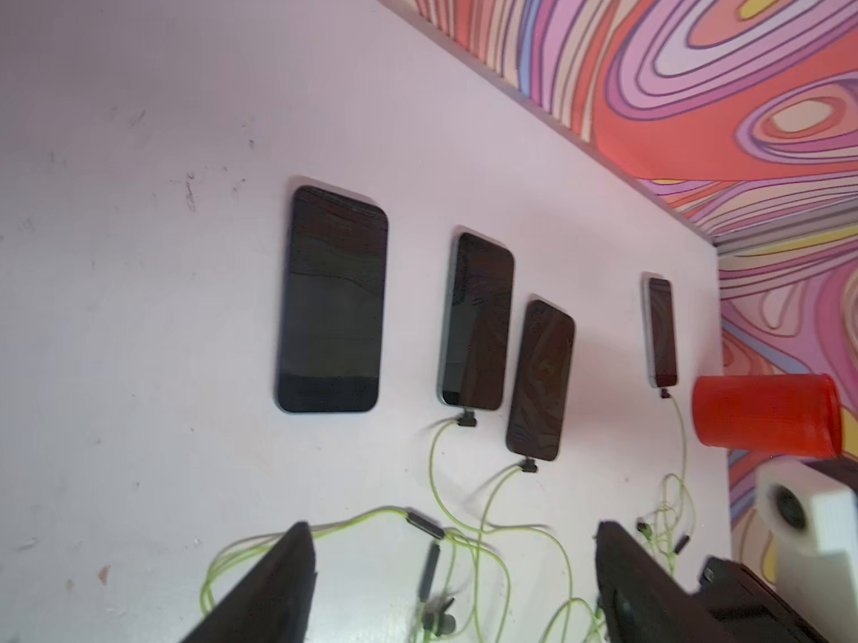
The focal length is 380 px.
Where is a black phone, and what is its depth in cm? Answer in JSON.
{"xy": [537, 416], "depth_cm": 38.0}
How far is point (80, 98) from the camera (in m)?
0.206
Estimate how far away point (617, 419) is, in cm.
47.1
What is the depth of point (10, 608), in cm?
17.3
